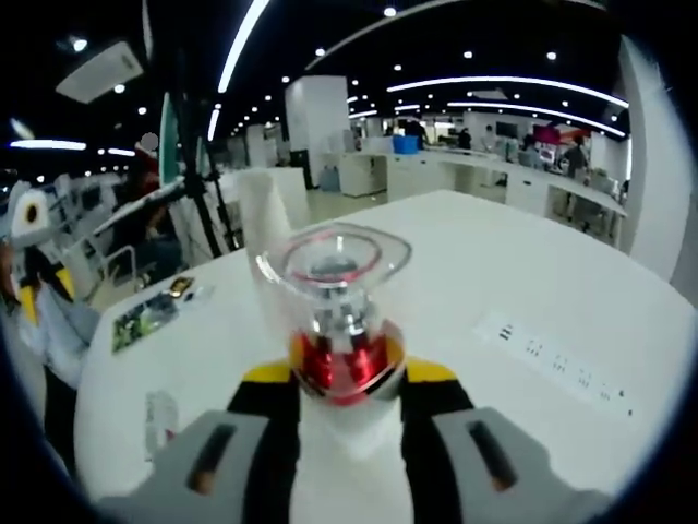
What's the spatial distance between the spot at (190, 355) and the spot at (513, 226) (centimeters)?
They're about 70.7cm apart.
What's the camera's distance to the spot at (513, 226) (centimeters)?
The camera is 47.8cm from the spot at (513, 226).
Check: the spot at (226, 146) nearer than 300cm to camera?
No.
